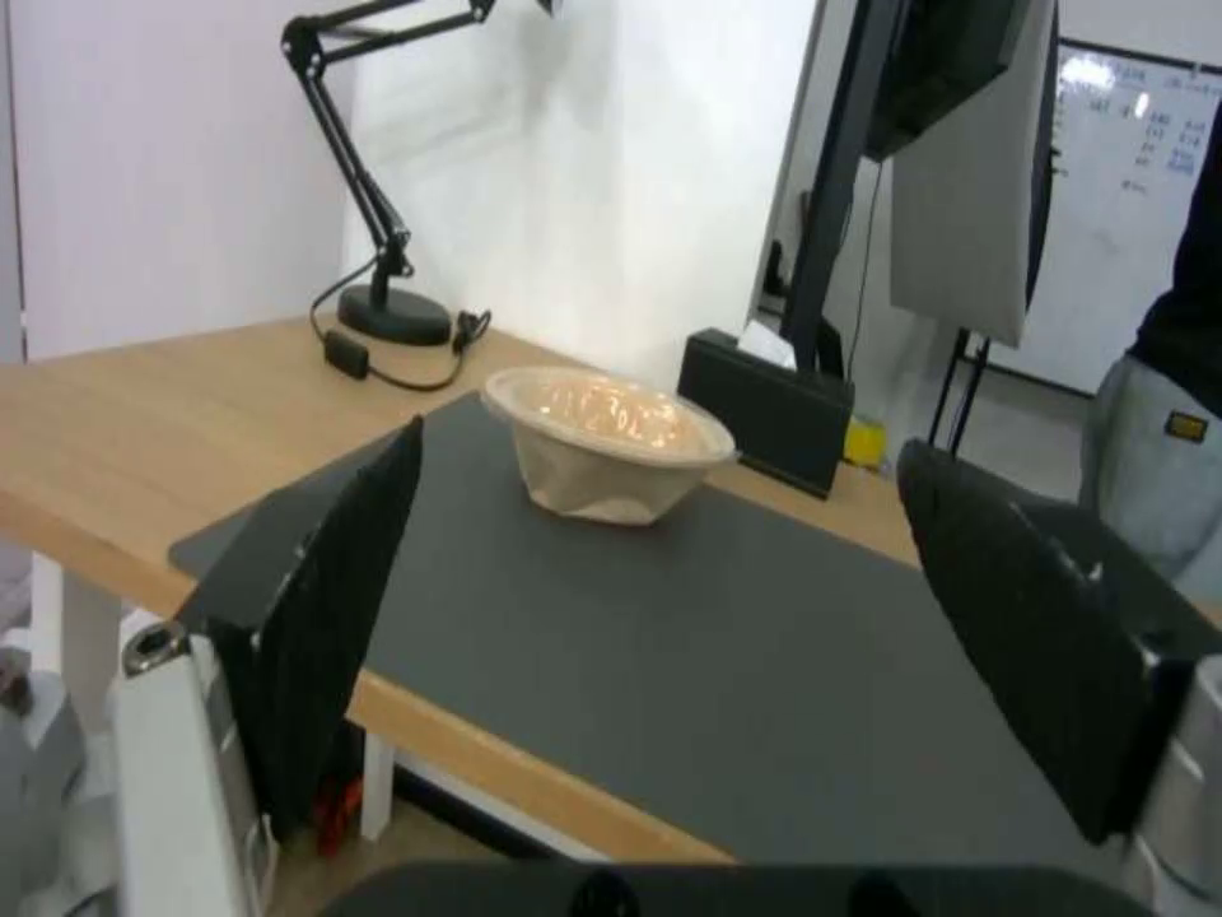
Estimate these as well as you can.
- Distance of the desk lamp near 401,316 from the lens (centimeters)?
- Roughly 79.0 centimeters from the viewpoint.
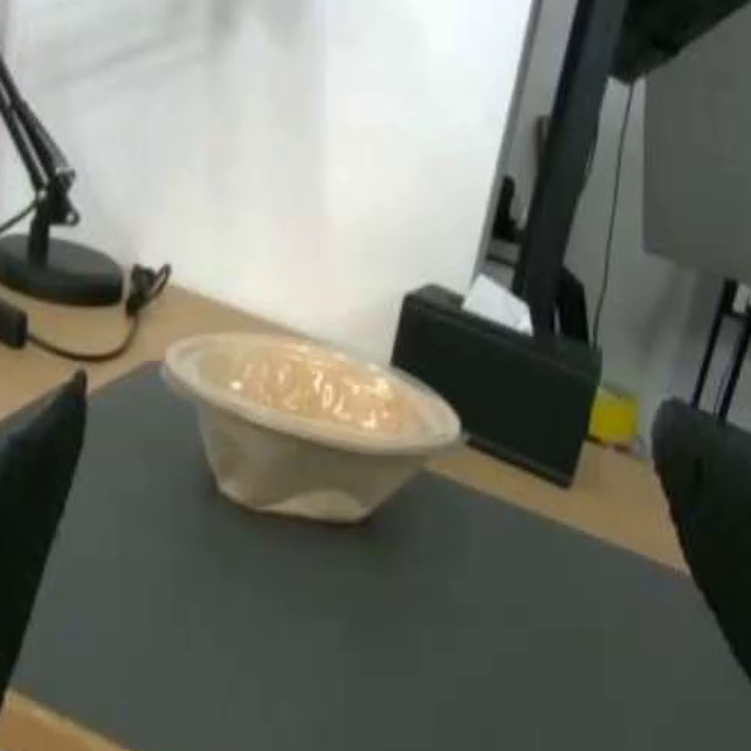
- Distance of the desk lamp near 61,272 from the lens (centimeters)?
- Roughly 79.4 centimeters from the viewpoint.
